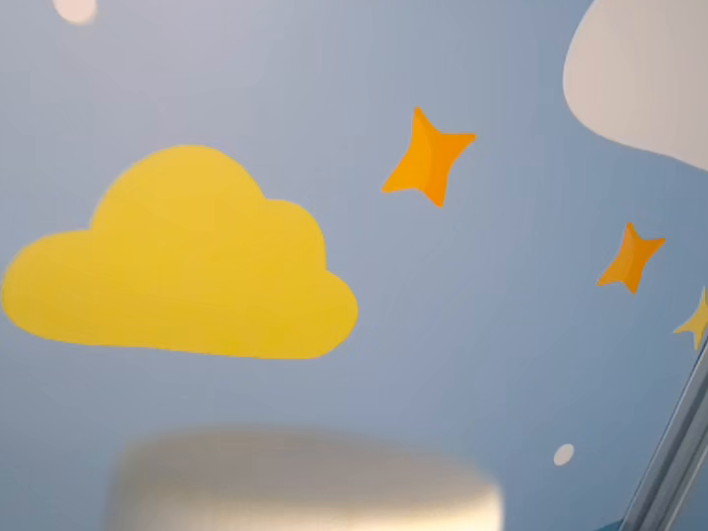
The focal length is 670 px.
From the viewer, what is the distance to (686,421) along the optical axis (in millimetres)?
755

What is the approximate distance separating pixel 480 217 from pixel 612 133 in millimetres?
132

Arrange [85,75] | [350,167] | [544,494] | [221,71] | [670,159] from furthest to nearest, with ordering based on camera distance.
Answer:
[544,494] → [670,159] → [350,167] → [221,71] → [85,75]

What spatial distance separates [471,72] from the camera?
49.5cm

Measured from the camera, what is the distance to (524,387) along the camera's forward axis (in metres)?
0.63

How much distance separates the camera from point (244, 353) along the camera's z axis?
467mm

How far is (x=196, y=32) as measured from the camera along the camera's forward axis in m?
0.39

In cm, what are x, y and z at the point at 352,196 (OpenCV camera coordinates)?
(-0.5, -4.1, 47.4)

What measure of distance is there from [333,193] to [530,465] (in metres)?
0.36

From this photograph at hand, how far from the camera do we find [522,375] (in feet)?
2.03

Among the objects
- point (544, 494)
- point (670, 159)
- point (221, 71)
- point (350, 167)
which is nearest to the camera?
point (221, 71)

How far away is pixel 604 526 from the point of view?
0.77 meters

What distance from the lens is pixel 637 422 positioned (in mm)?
731

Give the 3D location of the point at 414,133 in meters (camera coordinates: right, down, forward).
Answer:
(0.038, -0.081, 0.485)

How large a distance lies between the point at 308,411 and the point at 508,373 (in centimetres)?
19.8

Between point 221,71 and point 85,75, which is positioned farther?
point 221,71

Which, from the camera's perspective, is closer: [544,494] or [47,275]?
[47,275]

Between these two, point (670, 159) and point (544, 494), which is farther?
point (544, 494)

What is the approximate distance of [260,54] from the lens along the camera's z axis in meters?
0.41

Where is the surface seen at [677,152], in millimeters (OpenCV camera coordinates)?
(271, -84, 625)

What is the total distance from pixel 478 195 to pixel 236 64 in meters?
0.21

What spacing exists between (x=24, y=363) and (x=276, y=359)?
0.574 ft

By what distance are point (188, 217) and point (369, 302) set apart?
15.8cm
